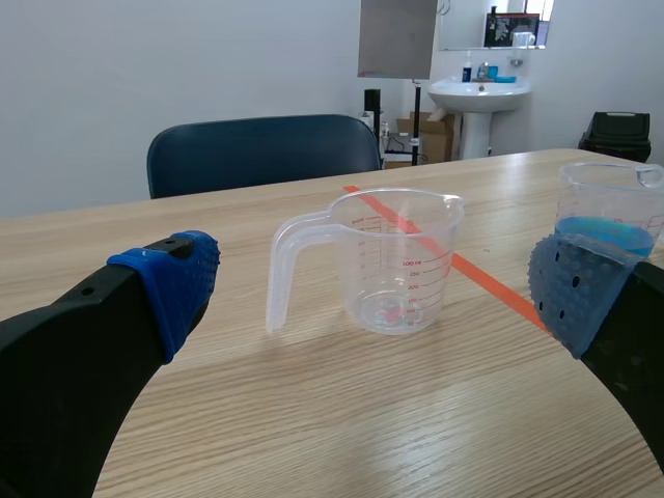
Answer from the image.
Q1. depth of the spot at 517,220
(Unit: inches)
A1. 19.4 inches.

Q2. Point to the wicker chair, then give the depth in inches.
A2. I'd need a view that shows the wicker chair, and this one doesn't.

